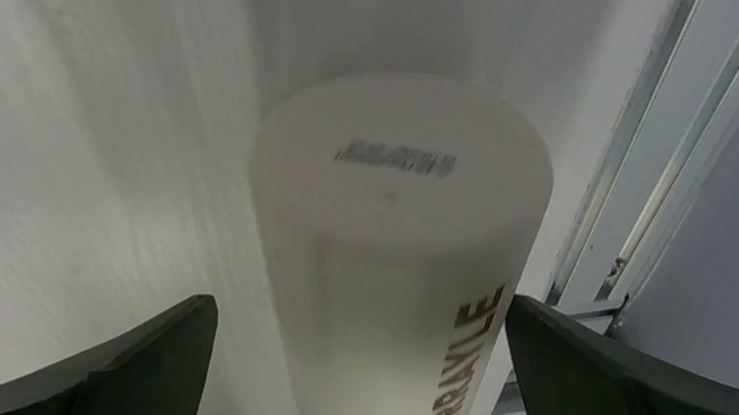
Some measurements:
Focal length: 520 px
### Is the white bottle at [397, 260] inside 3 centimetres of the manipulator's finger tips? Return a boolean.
False

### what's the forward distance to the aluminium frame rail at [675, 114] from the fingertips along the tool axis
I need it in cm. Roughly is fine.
7 centimetres.

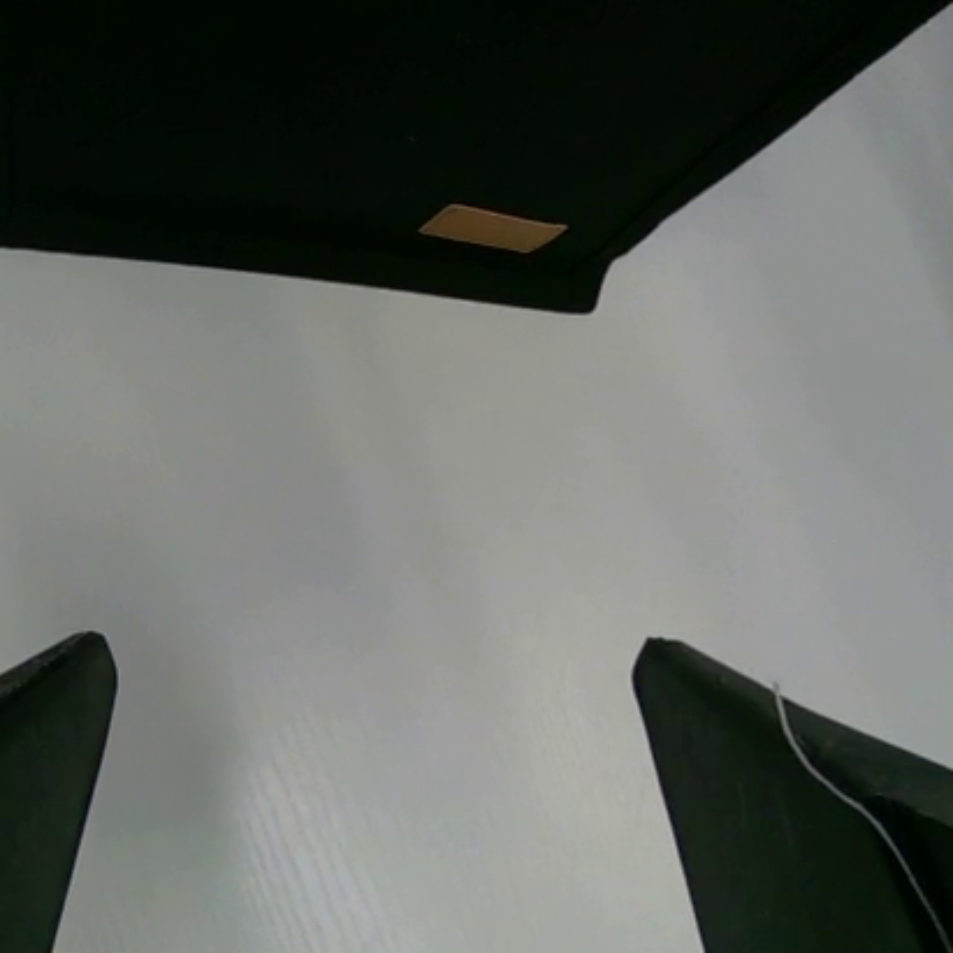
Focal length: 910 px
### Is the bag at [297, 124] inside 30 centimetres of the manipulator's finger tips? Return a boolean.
True

